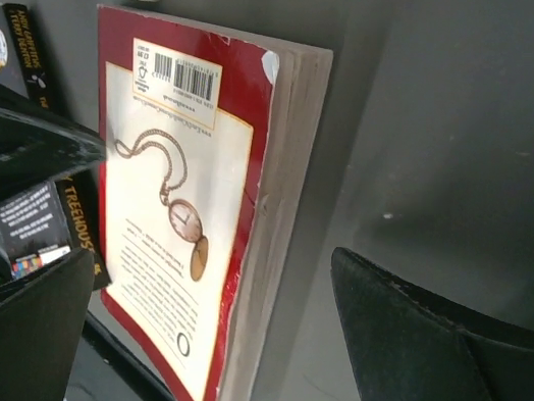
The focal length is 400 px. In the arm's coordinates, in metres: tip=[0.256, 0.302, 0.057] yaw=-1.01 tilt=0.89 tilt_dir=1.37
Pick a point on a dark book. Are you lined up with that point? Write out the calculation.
Dark book: pixel (42, 223)
Spot straight below the gripper: (236, 243)
Error right in the picture ~ -0.187 m
Error up in the picture ~ -0.042 m, ignoring height (the point only appears above the landing spot because of the viewpoint)
Picture right, in the arm's axes = (cos(yaw), sin(yaw)) = (cos(-1.01), sin(-1.01)) = (0.532, -0.847)
Picture up, in the arm's axes = (-sin(yaw), cos(yaw)) = (0.847, 0.532)
Move = error right * picture right + error up * picture up = -0.187 * (0.532, -0.847) + (-0.042) * (0.847, 0.532) = (-0.135, 0.136) m
Goal = tip + move = (0.256, 0.302) + (-0.135, 0.136) = (0.121, 0.438) m
Distance to move = sqrt((-0.135)**2 + 0.136**2) = 0.192 m
Lined up (within 0.02 m)? 0.192 >= 0.02, so no
